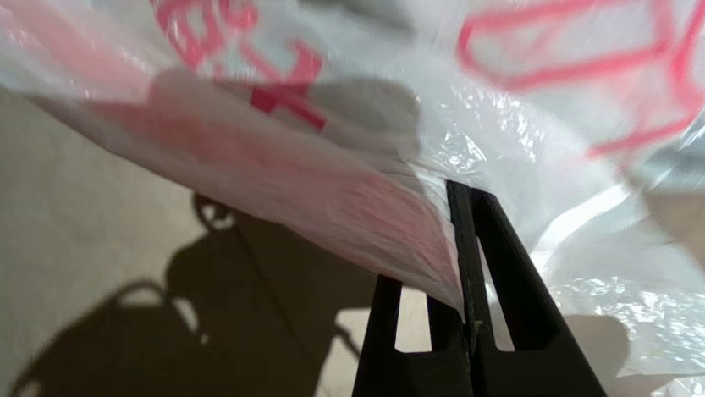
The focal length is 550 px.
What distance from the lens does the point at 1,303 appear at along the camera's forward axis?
403 millimetres

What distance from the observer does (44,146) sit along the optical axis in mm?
392

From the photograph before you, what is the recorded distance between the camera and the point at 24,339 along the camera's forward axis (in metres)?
0.405

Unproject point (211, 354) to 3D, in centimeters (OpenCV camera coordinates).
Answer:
(-10.1, 11.3, 40.4)

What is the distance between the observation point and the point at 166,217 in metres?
0.395

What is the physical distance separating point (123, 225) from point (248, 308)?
0.343 ft

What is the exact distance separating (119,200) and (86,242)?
38 millimetres

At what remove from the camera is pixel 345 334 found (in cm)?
40.3

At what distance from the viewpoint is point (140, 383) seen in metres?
0.406

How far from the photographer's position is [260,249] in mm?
398

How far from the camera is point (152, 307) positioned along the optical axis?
40.1 centimetres

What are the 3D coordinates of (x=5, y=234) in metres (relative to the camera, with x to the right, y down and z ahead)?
(-0.240, 0.025, 0.398)

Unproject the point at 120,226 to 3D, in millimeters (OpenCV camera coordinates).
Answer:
(-161, 20, 396)

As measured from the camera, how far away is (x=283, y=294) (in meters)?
0.401

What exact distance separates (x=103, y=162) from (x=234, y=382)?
0.592 ft

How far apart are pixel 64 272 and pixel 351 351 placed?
0.210 metres
